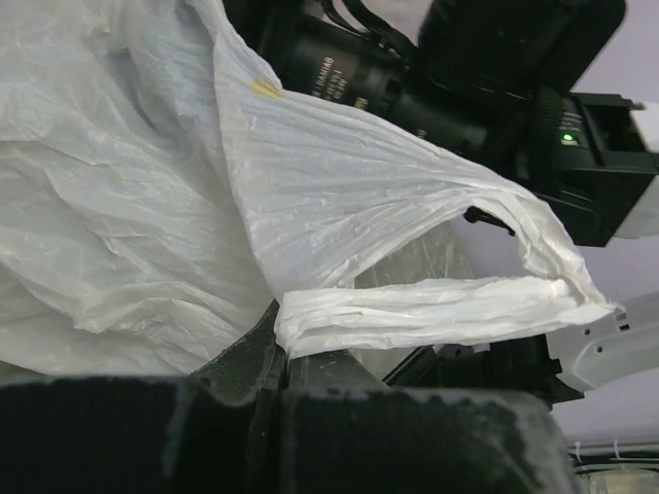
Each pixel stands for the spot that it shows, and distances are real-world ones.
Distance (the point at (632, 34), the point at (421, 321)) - 68 centimetres
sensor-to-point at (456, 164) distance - 13 centimetres
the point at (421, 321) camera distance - 10 centimetres
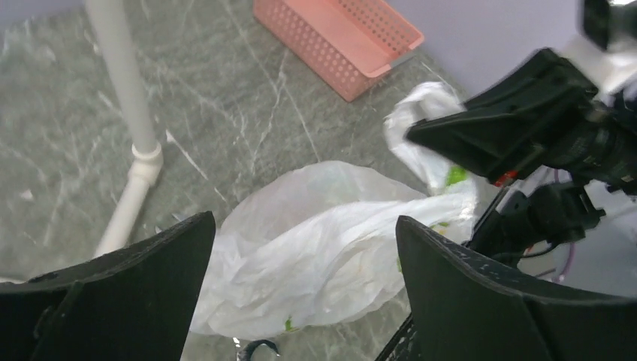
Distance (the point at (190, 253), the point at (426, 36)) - 84 centimetres
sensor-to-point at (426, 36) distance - 79 centimetres
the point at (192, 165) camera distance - 46 centimetres
